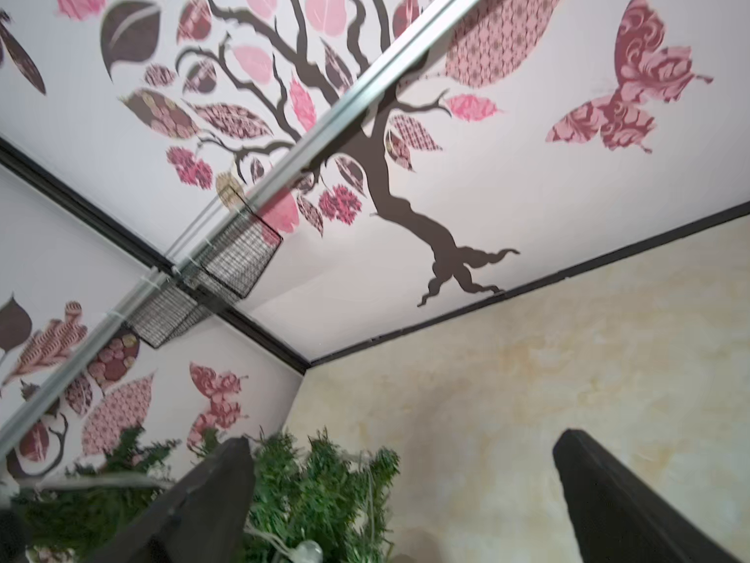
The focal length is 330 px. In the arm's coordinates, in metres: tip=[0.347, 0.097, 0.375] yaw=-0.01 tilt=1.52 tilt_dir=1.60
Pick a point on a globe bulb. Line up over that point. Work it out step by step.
Globe bulb: at (306, 552)
Going straight down, the gripper lands: below the image
Error right in the image ≈ -0.185 m
Error up in the image ≈ 0.054 m
Image right, in the arm's axes = (cos(yaw), sin(yaw)) = (cos(-0.01), sin(-0.01)) = (1.000, -0.010)
Image up, in the arm's axes = (-sin(yaw), cos(yaw)) = (0.010, 1.000)
Move = error right × image right + error up × image up = -0.185 × (1.000, -0.010) + 0.054 × (0.010, 1.000) = (-0.184, 0.056) m
Target = tip + move = (0.347, 0.097) + (-0.184, 0.056) = (0.163, 0.153) m
Length of the move = √((-0.184)² + 0.056²) = 0.192 m
Lined up before the move (within 0.02 m)? 0.192 ≥ 0.02, so no
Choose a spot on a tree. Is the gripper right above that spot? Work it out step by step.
Tree: at (323, 487)
Going straight down, the gripper lands: below the image
Error right in the image ≈ -0.190 m
Error up in the image ≈ 0.101 m
Image right, in the arm's axes = (cos(yaw), sin(yaw)) = (cos(-0.01), sin(-0.01)) = (1.000, -0.010)
Image up, in the arm's axes = (-sin(yaw), cos(yaw)) = (0.010, 1.000)
Move = error right × image right + error up × image up = -0.190 × (1.000, -0.010) + 0.101 × (0.010, 1.000) = (-0.189, 0.103) m
Target = tip + move = (0.347, 0.097) + (-0.189, 0.103) = (0.158, 0.200) m
Length of the move = √((-0.189)² + 0.103²) = 0.215 m
Lined up (within 0.02 m)? 0.215 ≥ 0.02, so no
